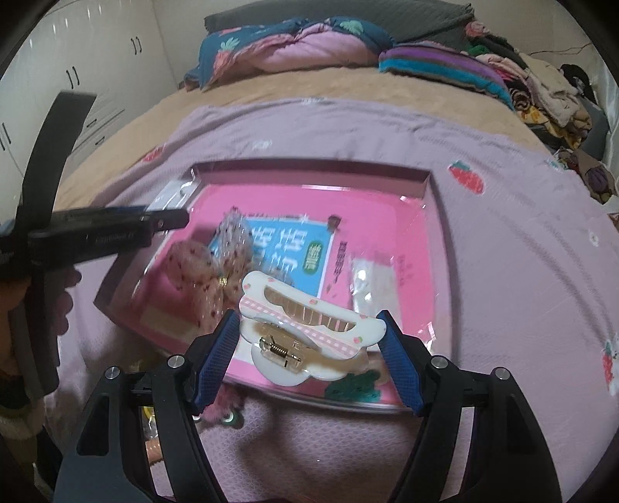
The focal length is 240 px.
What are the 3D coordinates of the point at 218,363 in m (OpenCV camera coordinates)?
(-0.034, 0.042, 0.080)

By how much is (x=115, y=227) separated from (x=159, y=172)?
11.88 inches

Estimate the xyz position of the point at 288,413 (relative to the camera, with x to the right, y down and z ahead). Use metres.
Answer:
(-0.013, 0.108, 0.135)

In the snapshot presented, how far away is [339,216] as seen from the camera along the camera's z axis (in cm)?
24.0

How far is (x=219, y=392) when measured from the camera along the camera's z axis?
12.4 centimetres

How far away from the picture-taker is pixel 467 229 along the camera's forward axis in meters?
0.209

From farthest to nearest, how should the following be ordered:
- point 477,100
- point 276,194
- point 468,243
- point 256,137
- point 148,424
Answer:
1. point 477,100
2. point 256,137
3. point 276,194
4. point 468,243
5. point 148,424

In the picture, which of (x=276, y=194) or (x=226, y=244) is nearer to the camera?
(x=226, y=244)

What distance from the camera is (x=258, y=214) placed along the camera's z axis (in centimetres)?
25.6

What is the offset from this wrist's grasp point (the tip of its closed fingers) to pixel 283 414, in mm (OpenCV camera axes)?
(-17, 72, 5)

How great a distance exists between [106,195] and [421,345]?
50.6 centimetres

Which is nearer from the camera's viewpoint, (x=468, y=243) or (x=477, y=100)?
(x=468, y=243)

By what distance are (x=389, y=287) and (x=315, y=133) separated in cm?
29.5

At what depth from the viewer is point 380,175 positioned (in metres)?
0.244

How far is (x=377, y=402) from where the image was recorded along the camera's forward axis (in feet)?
0.435

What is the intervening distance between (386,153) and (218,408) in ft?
1.137

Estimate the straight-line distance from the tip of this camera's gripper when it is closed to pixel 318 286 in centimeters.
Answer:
6.4

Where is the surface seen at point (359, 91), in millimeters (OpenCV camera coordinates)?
(148, -464, 550)

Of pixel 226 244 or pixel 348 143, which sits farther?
pixel 348 143

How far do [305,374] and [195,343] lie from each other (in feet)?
0.172

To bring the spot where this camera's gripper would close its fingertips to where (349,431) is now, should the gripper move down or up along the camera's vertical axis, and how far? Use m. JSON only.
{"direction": "down", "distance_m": 0.080}

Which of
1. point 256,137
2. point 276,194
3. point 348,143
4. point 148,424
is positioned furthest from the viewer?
point 256,137

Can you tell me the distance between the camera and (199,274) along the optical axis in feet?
0.585

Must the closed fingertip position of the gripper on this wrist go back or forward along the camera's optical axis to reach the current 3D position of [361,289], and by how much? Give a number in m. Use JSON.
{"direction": "forward", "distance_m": 0.037}

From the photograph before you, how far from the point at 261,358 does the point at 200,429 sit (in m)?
0.099

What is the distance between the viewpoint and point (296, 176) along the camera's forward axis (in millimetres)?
272

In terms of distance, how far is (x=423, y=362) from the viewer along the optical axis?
0.071 metres
